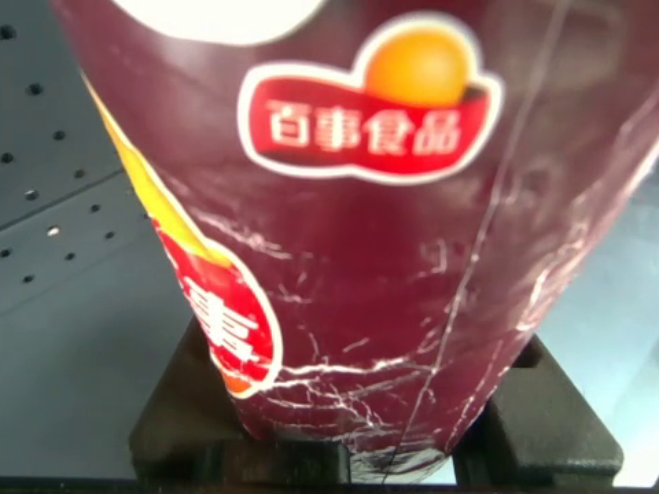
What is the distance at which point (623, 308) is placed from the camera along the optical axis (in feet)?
0.976

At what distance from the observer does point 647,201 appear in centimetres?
36.3

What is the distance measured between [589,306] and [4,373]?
34.1cm

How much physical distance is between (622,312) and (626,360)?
36mm

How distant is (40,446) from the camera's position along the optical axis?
0.651ft

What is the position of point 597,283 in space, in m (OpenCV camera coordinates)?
(0.180, 0.025, 0.308)

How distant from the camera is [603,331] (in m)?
0.284

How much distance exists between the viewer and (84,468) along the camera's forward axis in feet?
0.637

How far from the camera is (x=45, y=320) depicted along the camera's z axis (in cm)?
23.5

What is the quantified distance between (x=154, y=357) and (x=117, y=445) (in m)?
0.045

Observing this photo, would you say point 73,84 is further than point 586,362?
No

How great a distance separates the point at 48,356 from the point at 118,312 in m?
0.040

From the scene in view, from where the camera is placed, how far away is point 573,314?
289 millimetres

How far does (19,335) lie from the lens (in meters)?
0.228

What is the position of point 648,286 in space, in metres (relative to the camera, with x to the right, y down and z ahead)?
(0.216, 0.027, 0.311)

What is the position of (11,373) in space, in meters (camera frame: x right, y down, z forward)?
(-0.160, 0.064, 0.216)

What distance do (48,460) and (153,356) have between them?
6.4cm

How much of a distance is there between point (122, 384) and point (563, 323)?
10.19 inches

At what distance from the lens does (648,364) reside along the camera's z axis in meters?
0.273
